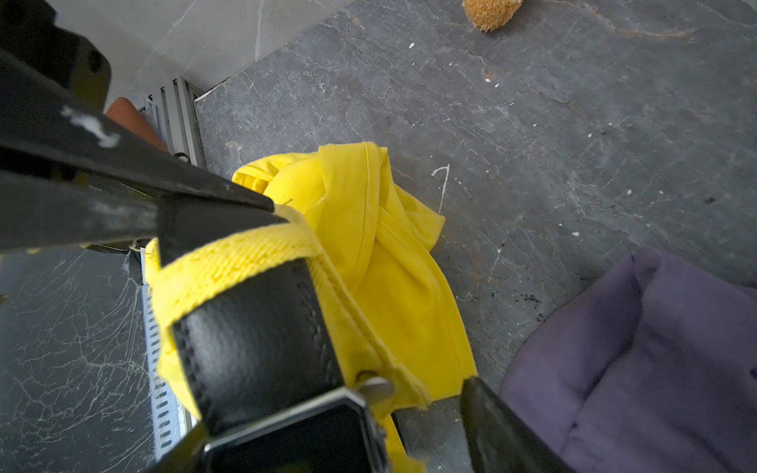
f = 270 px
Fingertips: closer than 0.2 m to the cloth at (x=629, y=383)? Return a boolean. false
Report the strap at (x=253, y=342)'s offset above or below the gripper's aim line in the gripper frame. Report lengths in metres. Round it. up 0.04 m
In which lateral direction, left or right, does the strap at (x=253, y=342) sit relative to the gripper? left
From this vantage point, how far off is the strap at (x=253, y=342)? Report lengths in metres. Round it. 0.07 m
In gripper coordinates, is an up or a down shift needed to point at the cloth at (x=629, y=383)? down
